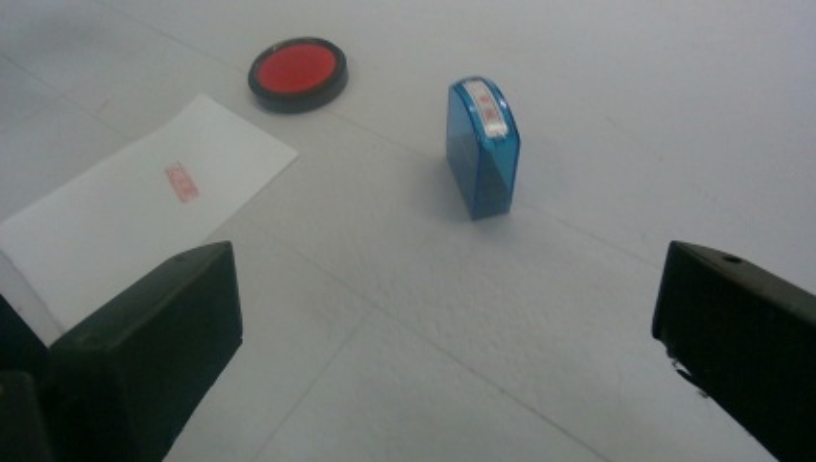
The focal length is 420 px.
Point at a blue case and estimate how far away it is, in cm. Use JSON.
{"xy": [484, 133], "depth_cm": 18.3}
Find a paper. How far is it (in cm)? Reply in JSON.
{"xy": [139, 208], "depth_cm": 24.6}
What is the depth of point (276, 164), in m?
0.256
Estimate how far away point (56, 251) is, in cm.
23.4
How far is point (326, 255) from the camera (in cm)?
21.9
